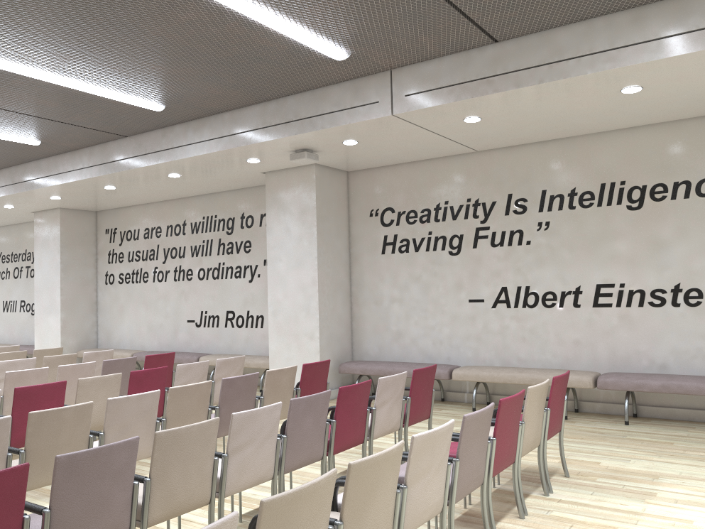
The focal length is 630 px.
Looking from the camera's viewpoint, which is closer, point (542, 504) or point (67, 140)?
point (542, 504)

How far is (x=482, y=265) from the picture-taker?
8.76m

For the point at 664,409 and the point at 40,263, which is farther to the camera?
the point at 40,263

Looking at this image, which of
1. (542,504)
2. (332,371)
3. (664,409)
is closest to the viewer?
(542,504)

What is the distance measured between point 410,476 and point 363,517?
0.44 m

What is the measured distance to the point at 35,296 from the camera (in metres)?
13.6

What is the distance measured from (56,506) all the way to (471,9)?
4.81m

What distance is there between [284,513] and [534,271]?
6.71 meters

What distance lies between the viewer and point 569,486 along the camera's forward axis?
4985mm

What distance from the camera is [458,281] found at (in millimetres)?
8955

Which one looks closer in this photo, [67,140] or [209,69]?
[209,69]

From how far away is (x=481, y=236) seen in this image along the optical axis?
28.8 ft

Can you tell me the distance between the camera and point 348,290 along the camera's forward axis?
9.96 m

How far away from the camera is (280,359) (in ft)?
31.8

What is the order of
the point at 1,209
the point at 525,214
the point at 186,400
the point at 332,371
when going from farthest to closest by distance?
the point at 1,209 → the point at 332,371 → the point at 525,214 → the point at 186,400

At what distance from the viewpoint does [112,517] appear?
312 cm

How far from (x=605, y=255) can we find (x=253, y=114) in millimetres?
4770

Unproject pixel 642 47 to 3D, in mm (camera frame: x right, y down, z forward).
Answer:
(2514, -1875, 5433)

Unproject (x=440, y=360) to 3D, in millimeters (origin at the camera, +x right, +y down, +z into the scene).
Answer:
(1272, 1384, 9089)

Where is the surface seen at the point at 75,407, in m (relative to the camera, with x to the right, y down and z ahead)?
(-1.84, 0.95, 4.21)

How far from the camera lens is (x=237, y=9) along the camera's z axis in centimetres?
523

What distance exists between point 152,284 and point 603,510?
10.2m

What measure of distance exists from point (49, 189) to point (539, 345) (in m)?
8.46
